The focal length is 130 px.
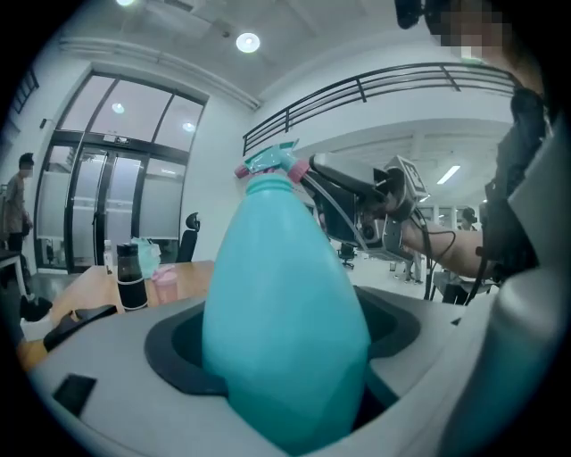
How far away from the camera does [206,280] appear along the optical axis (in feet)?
2.20

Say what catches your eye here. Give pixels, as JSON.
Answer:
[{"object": "bottle", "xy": [285, 313]}]

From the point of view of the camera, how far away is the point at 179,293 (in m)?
0.49

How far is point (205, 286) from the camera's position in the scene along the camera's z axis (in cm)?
60.7
